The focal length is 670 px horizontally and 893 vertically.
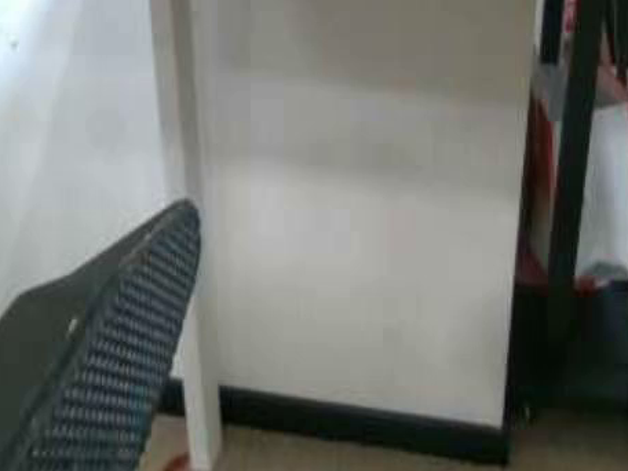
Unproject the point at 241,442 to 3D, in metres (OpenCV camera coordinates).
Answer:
(-0.102, 0.234, 1.076)

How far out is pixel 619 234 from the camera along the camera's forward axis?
42.94 inches

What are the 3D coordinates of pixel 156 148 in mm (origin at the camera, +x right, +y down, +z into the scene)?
(-215, -93, 980)

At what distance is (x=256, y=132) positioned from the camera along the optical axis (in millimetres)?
929

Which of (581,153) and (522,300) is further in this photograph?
(522,300)

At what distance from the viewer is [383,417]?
1.032 m

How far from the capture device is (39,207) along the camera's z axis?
105.9cm

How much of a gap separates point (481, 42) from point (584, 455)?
1.730 ft

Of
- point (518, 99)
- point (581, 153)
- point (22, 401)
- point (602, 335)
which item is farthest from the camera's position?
point (602, 335)

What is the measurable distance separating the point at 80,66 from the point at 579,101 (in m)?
0.701

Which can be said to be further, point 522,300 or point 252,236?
point 522,300

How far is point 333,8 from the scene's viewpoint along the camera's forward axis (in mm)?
846

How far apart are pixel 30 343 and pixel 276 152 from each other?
84.7cm

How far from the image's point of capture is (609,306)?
3.857 ft

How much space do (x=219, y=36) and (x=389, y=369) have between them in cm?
43.1

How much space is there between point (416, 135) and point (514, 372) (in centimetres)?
36.4

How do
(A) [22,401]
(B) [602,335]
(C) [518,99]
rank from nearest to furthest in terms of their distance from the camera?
(A) [22,401]
(C) [518,99]
(B) [602,335]

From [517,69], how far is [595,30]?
15.7 centimetres

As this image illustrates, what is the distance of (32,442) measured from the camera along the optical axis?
0.080 m

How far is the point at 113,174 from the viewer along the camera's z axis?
1011 mm

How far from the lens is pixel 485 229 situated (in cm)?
89.7

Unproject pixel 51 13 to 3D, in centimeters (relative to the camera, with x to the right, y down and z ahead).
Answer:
(-34.9, -22.6, 94.9)

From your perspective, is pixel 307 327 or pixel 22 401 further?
pixel 307 327
